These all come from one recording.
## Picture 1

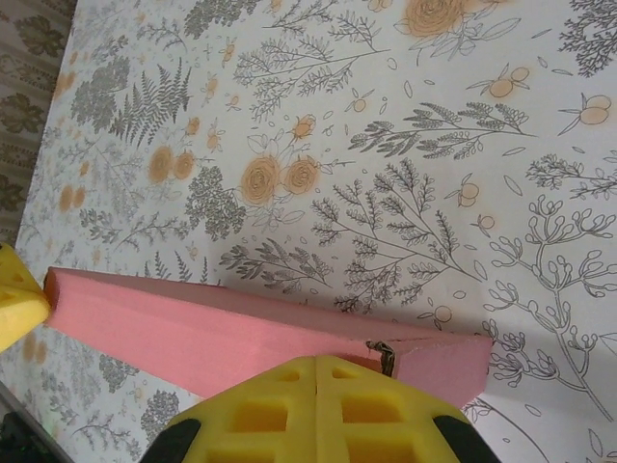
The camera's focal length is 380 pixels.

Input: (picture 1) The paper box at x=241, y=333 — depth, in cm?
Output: 11.4
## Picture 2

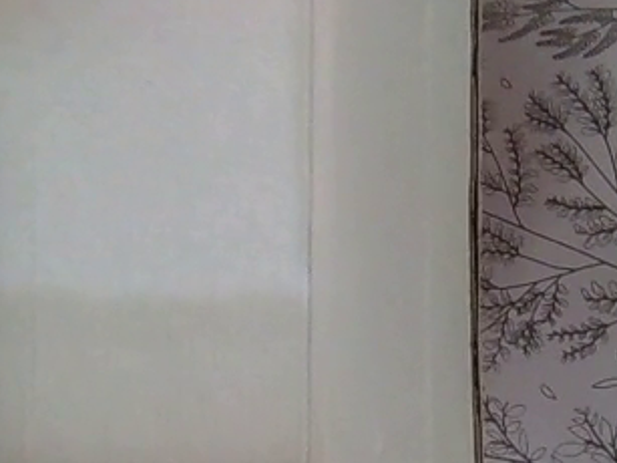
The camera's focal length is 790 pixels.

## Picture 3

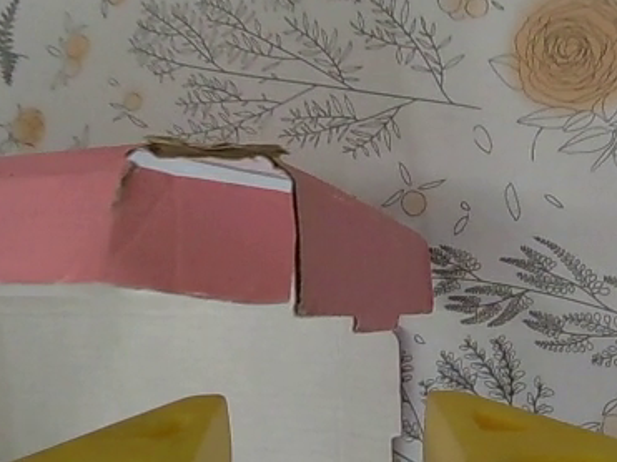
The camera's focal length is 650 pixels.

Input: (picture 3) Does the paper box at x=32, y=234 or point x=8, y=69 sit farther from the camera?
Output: point x=8, y=69
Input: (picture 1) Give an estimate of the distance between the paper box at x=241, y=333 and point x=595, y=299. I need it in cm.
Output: 16.0
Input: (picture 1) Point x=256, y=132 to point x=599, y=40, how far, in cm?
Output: 23.1
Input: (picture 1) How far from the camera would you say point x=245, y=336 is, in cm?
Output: 11.3
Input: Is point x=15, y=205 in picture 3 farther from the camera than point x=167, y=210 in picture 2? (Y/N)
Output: N
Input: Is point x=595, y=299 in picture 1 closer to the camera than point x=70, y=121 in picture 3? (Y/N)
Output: Y
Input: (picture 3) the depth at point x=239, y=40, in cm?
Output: 26.6
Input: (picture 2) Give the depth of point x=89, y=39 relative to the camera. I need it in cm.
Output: 27.3
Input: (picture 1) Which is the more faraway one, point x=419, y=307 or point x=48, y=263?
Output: point x=48, y=263
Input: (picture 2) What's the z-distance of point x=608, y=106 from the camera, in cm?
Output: 24.0
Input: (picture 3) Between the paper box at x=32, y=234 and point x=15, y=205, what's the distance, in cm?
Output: 0.8
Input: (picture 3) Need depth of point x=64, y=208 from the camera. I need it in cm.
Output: 12.3
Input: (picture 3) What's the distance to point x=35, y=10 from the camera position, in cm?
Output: 30.5
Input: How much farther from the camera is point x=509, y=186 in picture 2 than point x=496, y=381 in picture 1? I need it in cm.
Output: 6.5
